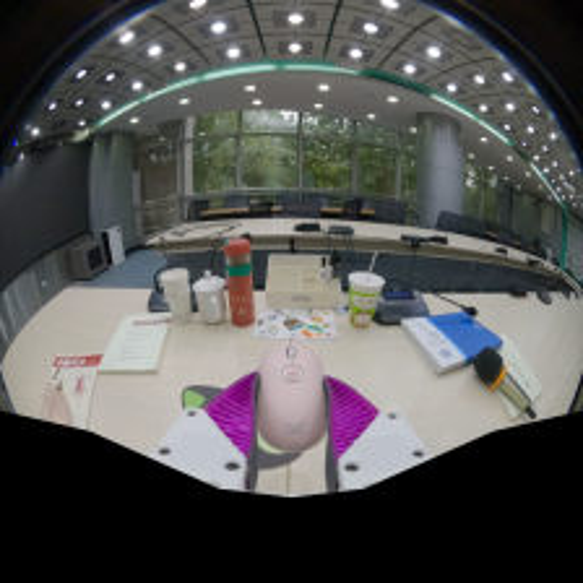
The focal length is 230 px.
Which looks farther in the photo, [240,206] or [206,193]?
[206,193]

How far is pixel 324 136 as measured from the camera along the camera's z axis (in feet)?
14.088

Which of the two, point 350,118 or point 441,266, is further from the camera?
point 350,118

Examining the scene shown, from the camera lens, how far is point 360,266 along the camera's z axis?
2.861m

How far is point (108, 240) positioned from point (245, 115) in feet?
12.735

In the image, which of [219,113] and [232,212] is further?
[219,113]

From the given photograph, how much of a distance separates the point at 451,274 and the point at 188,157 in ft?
18.227

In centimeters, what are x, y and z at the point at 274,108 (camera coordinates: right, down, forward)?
(-36.6, -387.2, 363.8)

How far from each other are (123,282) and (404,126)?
6340 millimetres

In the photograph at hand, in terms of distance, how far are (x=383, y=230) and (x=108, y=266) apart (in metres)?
4.480

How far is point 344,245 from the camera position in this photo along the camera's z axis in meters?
1.646

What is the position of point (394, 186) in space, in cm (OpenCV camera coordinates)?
(259.3, -265.0, 491.2)

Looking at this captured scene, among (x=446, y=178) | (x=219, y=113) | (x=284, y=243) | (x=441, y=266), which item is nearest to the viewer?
(x=284, y=243)

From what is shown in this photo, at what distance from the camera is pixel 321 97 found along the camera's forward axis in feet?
10.419

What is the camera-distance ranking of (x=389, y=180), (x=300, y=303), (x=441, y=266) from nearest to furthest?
1. (x=300, y=303)
2. (x=441, y=266)
3. (x=389, y=180)

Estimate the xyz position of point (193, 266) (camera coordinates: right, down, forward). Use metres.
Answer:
(-0.869, -0.213, 1.888)

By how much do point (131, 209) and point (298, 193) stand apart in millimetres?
3970

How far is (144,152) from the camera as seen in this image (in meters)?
3.733

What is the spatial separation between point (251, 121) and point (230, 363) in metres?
5.301

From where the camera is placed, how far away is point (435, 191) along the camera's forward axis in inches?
123.86

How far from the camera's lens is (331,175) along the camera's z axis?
15.591 feet

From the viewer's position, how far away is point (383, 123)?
386.3 centimetres

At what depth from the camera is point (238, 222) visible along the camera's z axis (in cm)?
218.3
